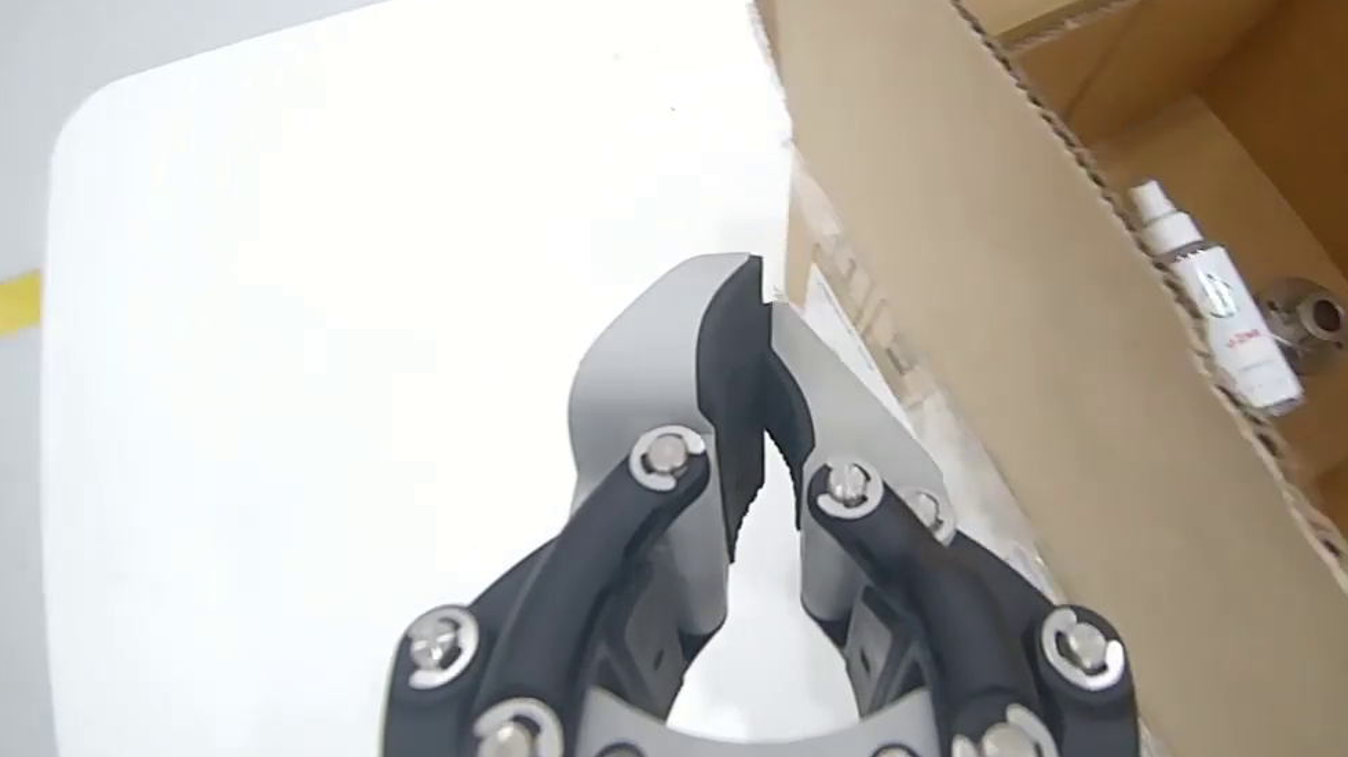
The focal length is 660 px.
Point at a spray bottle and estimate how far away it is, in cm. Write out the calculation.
Location: (1216, 297)
Edges: (1153, 180), (1277, 412)
Span in pixels = √((1277 − 1153)² + (412 − 180)²) = 263 px
Actual span ≈ 13.8 cm
Depth = focal length × actual span / span in pixels = 660 × 13.8 / 263 = 34.6 cm
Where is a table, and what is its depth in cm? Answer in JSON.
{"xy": [322, 201], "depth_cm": 38.3}
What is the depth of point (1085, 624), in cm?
7.8
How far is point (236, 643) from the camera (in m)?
0.31
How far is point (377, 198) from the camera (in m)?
0.38
